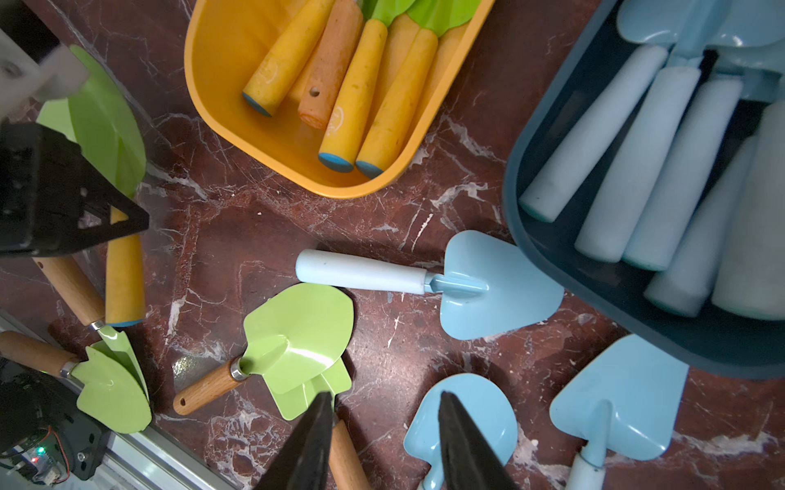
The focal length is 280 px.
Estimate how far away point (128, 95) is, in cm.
26.9
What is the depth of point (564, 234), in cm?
19.6
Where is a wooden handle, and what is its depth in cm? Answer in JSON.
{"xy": [61, 269], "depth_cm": 26.8}
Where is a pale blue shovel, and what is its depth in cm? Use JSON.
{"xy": [617, 405], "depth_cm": 19.5}
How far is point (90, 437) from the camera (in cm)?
29.6
